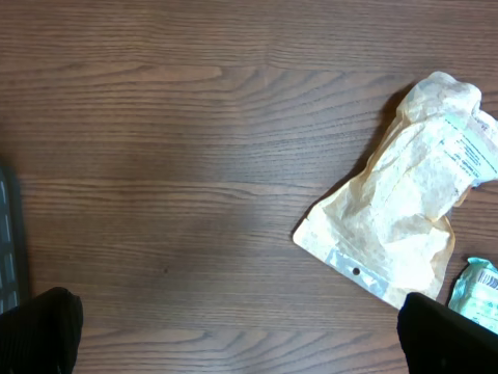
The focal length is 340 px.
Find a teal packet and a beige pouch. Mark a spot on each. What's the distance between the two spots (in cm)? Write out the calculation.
Teal packet: pixel (495, 299), depth ≈ 34.8 cm
Beige pouch: pixel (375, 230), depth ≈ 33.1 cm
Gap in the image plane ≈ 15.3 cm
Depth gap = 34.8 - 33.1 = 1.7 cm
Total distance = sqrt(gap in the image plane^2 + depth gap^2) = sqrt(15.3^2 + 1.7^2) = 15.4 cm
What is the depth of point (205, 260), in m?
0.365
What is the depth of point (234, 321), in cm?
36.8
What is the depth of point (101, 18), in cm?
35.7
